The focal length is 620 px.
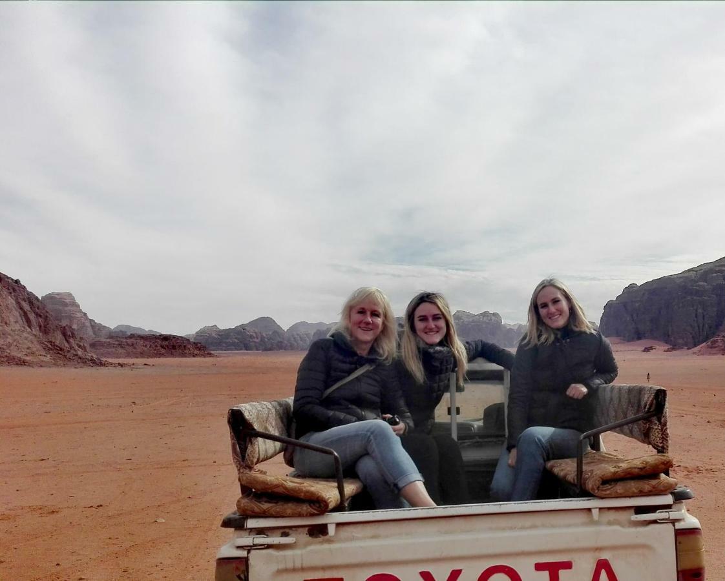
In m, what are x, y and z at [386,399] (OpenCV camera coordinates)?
(0.15, 0.67, 3.75)

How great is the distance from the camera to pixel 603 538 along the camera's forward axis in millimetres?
2535

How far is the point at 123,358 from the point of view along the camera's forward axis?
73.2 metres

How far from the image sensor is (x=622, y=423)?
109 inches

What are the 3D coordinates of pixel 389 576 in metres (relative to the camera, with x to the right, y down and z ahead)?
(0.11, 1.15, 2.46)

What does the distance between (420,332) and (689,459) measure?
21.5ft

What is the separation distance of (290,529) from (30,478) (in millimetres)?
7381

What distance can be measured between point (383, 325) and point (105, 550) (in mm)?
3491

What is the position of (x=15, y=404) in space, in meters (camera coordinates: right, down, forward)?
(-10.12, 3.32, 17.92)

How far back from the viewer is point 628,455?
9.03m

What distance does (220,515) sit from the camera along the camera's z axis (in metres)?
6.38

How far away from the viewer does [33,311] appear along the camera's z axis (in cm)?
4956

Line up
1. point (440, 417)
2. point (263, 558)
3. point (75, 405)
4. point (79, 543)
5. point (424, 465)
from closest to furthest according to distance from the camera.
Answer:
1. point (263, 558)
2. point (424, 465)
3. point (440, 417)
4. point (79, 543)
5. point (75, 405)

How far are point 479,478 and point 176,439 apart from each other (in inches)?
335

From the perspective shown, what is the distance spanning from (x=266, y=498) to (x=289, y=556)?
0.26m

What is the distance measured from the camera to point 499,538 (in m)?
2.49

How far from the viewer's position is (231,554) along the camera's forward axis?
2.44 meters

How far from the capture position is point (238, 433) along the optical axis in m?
2.84

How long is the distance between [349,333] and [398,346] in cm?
39

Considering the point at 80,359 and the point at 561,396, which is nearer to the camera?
the point at 561,396

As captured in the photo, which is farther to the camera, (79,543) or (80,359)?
(80,359)

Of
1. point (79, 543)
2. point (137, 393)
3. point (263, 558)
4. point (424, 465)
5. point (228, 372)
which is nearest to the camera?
point (263, 558)
